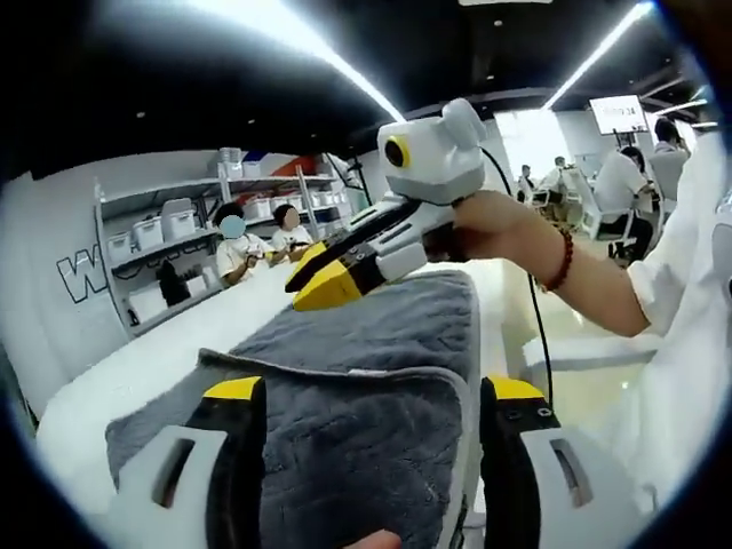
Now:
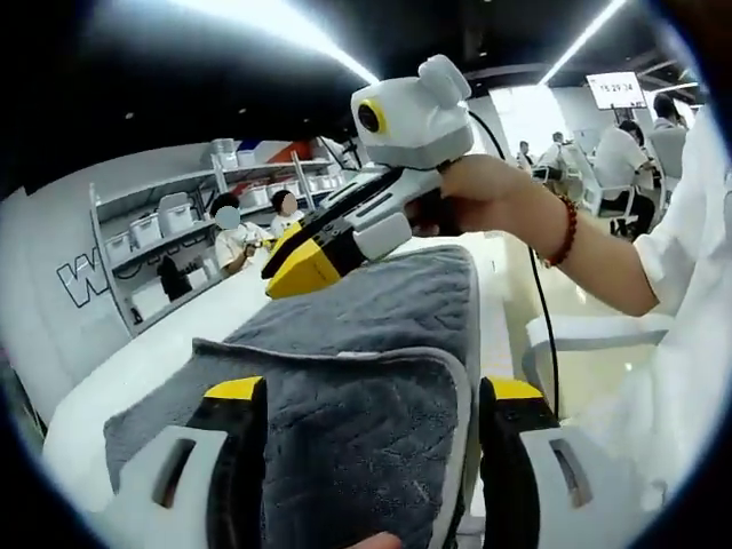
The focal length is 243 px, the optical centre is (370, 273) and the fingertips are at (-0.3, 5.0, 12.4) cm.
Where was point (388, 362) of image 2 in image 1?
[398, 379]
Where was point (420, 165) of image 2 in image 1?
[438, 200]
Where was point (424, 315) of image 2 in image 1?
[428, 336]
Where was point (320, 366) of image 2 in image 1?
[330, 382]
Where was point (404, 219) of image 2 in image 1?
[421, 247]
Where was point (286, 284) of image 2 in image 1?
[313, 299]
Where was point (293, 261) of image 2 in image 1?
[321, 279]
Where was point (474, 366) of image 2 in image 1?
[475, 382]
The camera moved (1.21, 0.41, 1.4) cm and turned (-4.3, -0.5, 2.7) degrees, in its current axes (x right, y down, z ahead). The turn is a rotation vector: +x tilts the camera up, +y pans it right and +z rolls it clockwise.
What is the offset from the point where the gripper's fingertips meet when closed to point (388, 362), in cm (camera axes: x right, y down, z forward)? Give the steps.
In image 1: (398, 379)
Lens distortion: too large to triangulate
Estimated depth ≈ 14.1 cm
Right of the camera ≈ 1.1 cm
Down from the camera ≈ 5.4 cm
From the fingertips = (right, down, depth) - fingertips = (1.1, 5.4, 14.1) - (-0.3, 5.0, 12.4) = (1.4, 0.4, 1.7) cm
Would closing now pinch that exact spot? no
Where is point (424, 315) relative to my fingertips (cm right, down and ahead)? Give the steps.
In image 1: (428, 336)
Lens distortion: small
Without the rotation = (428, 336) rotated by (4.3, 0.5, -2.7) degrees = (432, 314)
Disparity in x = 432 - 424 = 8 px, too small to triangulate
Estimated depth ≈ 21.1 cm
Right of the camera ≈ 4.9 cm
Down from the camera ≈ 3.7 cm
From the fingertips = (right, down, depth) - fingertips = (4.9, 3.7, 21.1) - (-0.3, 5.0, 12.4) = (5.2, -1.3, 8.7) cm
Would closing now pinch that exact spot? no
